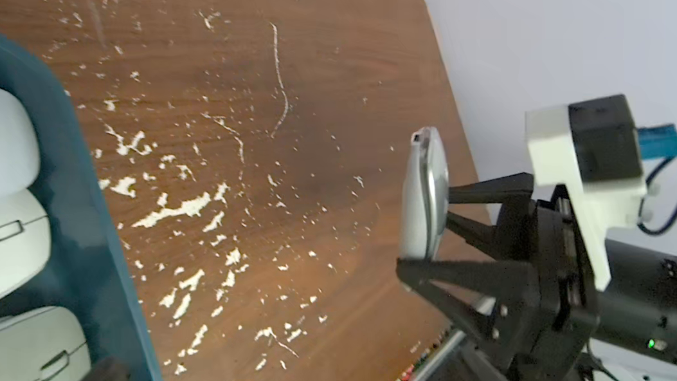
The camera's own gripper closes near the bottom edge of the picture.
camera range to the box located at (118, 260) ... 22.5 centimetres
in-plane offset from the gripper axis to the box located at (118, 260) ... 8.3 centimetres left, 6.9 centimetres down
